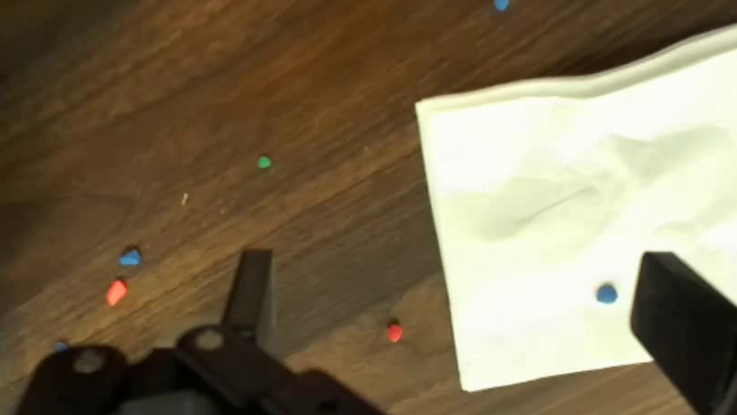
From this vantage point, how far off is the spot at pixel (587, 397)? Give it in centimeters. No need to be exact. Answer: 28
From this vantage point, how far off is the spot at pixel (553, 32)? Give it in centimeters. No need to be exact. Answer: 22
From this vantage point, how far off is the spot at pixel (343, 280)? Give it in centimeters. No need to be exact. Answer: 25
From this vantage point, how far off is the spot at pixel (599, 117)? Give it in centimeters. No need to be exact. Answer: 22
